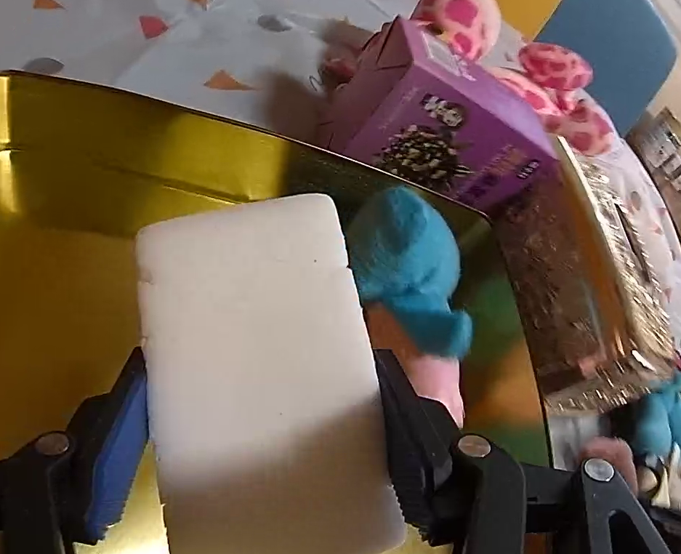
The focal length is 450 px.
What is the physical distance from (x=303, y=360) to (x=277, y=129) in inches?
8.21

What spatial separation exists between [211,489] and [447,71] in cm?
21.9

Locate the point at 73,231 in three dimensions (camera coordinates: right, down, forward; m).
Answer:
(-0.120, -0.019, 0.174)

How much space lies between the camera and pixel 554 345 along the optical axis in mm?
235

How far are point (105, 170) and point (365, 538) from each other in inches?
7.74

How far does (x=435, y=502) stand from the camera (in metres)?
0.072

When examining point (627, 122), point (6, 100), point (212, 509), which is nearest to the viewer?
point (212, 509)

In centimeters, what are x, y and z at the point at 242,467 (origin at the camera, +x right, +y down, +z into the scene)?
(-2.2, 4.5, 9.7)

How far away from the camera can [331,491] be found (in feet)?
0.318

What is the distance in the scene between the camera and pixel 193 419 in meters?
0.100

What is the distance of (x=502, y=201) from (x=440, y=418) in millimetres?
220

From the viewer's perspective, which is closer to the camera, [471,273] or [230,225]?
[230,225]

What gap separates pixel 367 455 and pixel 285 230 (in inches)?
2.47

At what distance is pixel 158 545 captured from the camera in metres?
0.137

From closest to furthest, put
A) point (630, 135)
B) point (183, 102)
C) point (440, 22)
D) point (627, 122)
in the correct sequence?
point (183, 102) → point (440, 22) → point (627, 122) → point (630, 135)

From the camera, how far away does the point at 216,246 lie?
11.7 cm

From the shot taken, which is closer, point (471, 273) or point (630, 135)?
point (471, 273)

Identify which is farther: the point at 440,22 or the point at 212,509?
the point at 440,22

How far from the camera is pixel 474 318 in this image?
25.6 centimetres

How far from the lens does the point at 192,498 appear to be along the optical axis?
0.094m

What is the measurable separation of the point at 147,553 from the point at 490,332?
0.202 meters

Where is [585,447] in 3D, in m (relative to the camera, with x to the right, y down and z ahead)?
(0.208, 0.142, 0.311)

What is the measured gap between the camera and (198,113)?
182mm
